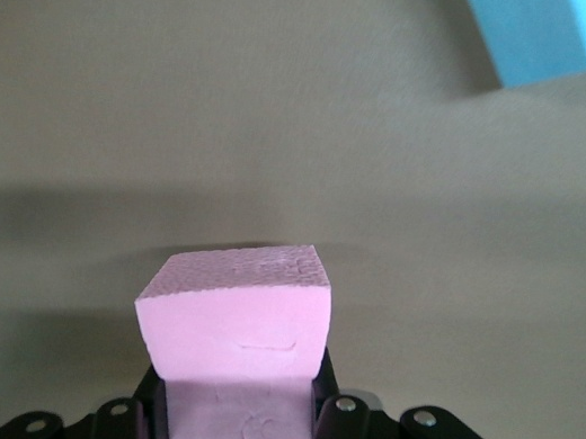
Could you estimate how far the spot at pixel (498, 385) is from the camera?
9.4 inches

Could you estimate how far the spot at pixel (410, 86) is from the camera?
8.2 inches

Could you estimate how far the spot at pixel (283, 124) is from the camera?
8.3 inches

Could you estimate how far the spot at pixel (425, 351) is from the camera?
9.2 inches

